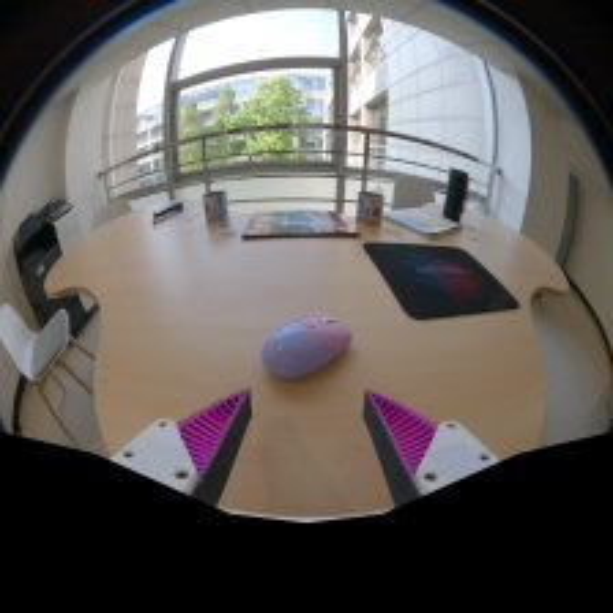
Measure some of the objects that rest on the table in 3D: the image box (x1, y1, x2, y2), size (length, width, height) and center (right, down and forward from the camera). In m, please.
purple computer mouse: [263, 312, 353, 378]; [0.088, 0.051, 0.038]; [0.000, 0.043, 0.244] m

